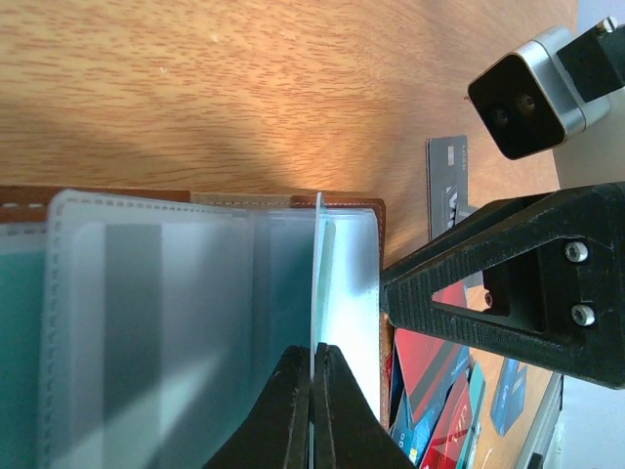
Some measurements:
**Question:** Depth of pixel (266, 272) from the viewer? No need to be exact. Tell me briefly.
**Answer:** From the viewpoint of this photo, pixel (266, 272) is 11 cm away.

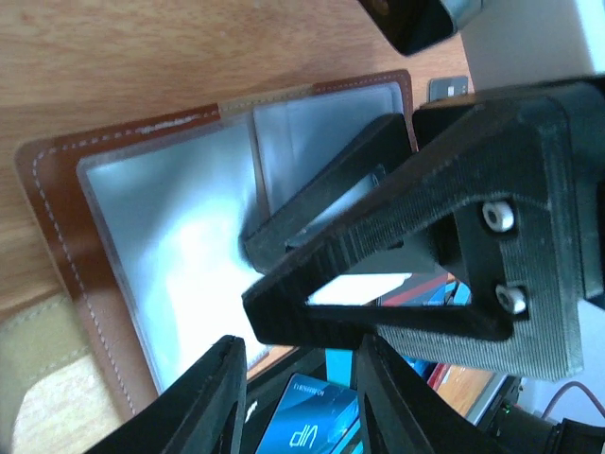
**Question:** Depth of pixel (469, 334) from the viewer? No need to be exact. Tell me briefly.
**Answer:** From the viewpoint of this photo, pixel (469, 334) is 9 cm away.

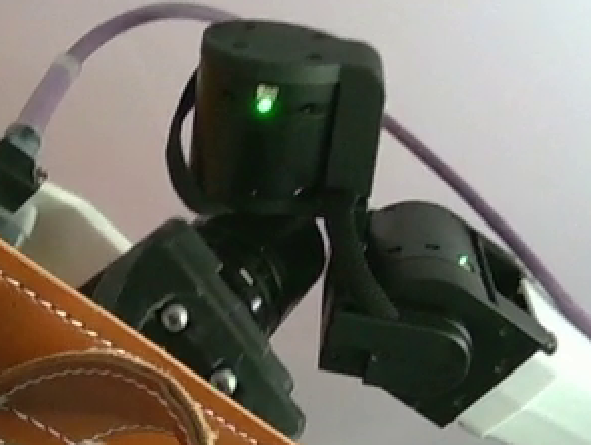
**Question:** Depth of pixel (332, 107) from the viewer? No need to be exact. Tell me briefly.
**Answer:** From the viewpoint of this photo, pixel (332, 107) is 28 cm away.

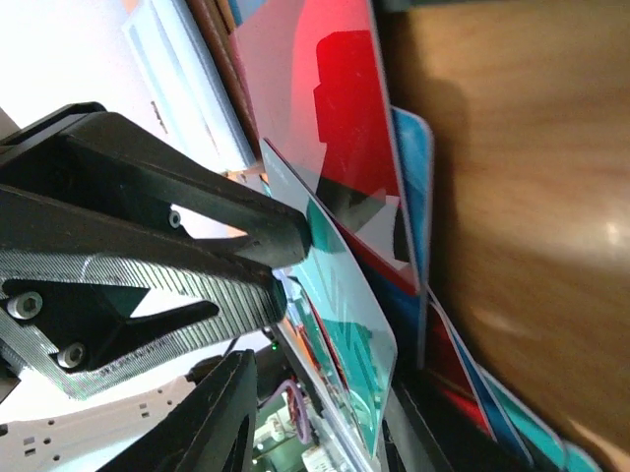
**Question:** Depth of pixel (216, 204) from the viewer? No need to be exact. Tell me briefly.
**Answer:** From the viewpoint of this photo, pixel (216, 204) is 11 cm away.

